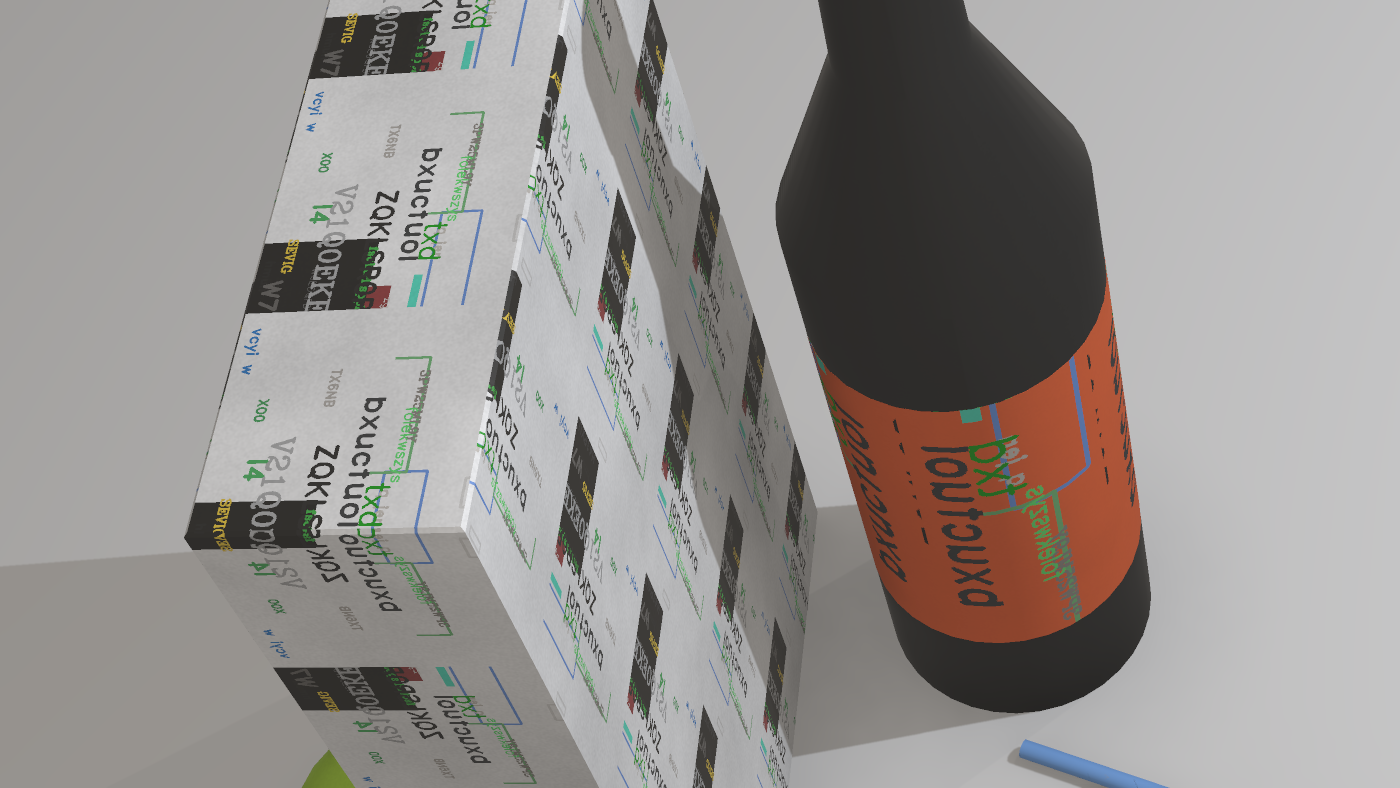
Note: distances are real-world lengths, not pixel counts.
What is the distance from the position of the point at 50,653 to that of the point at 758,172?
283 mm

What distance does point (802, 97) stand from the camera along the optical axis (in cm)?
89.5

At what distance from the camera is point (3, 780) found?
0.80 meters

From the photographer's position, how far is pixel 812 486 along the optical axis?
798 millimetres

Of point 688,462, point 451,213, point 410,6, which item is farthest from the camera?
point 688,462

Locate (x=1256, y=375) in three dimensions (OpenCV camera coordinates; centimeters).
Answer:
(17.0, -0.6, 78.7)

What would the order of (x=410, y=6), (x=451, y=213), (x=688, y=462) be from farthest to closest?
(x=688, y=462) → (x=410, y=6) → (x=451, y=213)

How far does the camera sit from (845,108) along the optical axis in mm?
571

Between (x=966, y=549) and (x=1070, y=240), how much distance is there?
0.11 m

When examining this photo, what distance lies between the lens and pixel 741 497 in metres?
0.69

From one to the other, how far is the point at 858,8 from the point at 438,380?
0.413 ft

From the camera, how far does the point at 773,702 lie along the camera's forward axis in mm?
721

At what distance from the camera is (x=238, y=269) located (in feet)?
2.96

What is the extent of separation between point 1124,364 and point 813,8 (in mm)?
197

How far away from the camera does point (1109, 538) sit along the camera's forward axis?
2.257ft

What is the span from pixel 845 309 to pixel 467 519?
154 mm

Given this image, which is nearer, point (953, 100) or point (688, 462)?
point (953, 100)

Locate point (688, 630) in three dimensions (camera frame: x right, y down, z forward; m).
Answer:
(-0.003, 0.058, 0.629)

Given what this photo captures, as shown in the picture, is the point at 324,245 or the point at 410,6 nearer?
the point at 324,245

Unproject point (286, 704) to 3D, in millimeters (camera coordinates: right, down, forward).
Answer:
(-127, 95, 792)

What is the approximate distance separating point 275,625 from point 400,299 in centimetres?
6.9

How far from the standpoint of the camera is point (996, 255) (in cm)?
58.3
